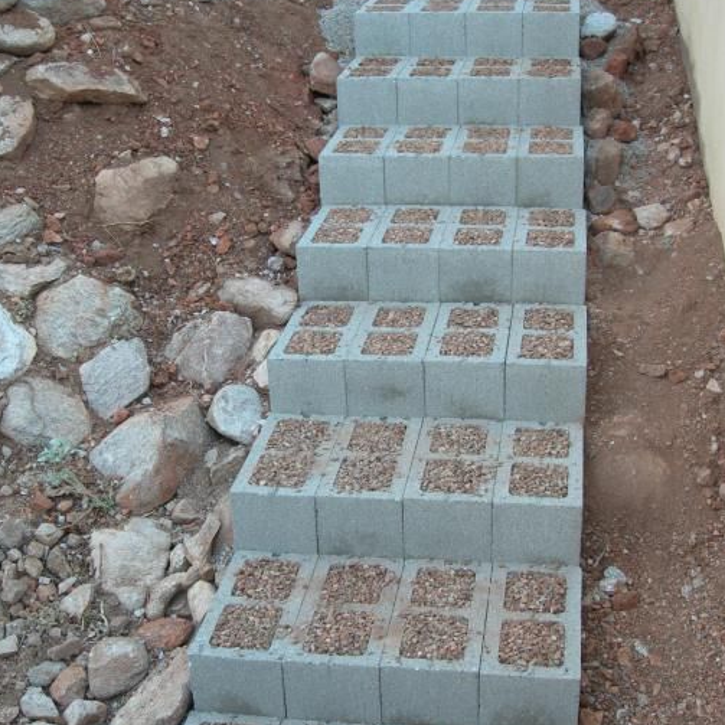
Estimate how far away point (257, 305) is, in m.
5.051
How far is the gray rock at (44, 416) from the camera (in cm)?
459.0
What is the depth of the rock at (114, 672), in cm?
390.8
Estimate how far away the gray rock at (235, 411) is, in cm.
464.1
